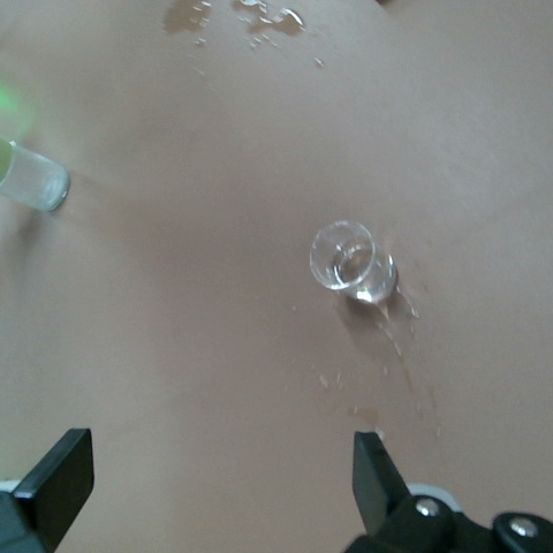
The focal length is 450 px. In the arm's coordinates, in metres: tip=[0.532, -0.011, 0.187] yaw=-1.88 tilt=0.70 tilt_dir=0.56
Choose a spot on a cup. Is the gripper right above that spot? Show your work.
Cup: at (349, 262)
Spot straight below the gripper: (384, 428)
Offset right in the image ≈ -0.016 m
Offset up in the image ≈ 0.129 m
Image right, in the arm's axes = (cos(yaw), sin(yaw)) = (cos(-1.88), sin(-1.88)) = (-0.304, -0.953)
Image up, in the arm's axes = (-sin(yaw), cos(yaw)) = (0.953, -0.304)
Move = offset right · image right + offset up · image up = -0.016 · (-0.304, -0.953) + 0.129 · (0.953, -0.304) = (0.128, -0.024) m
Target = tip + move = (0.532, -0.011) + (0.128, -0.024) = (0.660, -0.035) m
Length of the move = √(0.128² + (-0.024)²) = 0.130 m
Lined up (within 0.02 m)? 0.130 ≥ 0.02, so no
